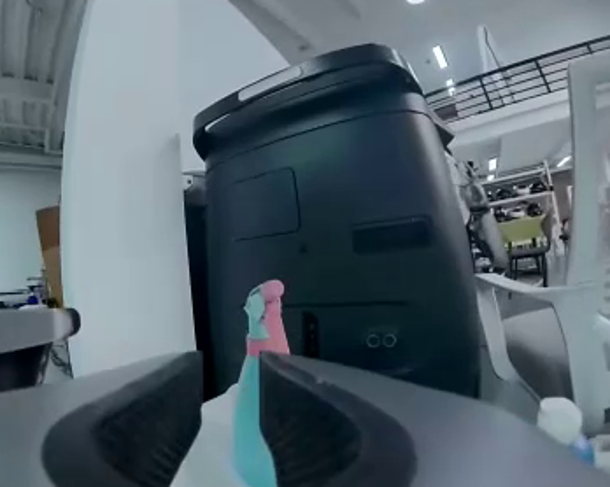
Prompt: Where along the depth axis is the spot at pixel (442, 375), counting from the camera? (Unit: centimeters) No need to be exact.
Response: About 41 centimeters.

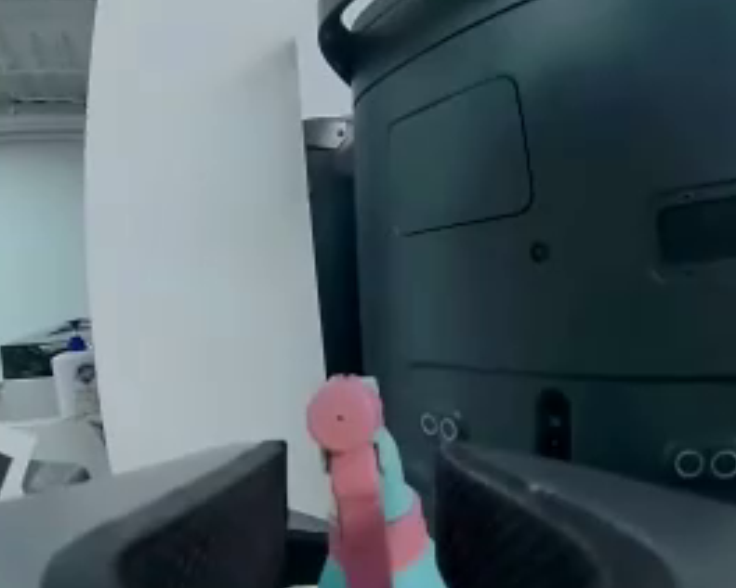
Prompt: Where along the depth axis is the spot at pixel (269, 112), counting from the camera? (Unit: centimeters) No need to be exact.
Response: About 44 centimeters.

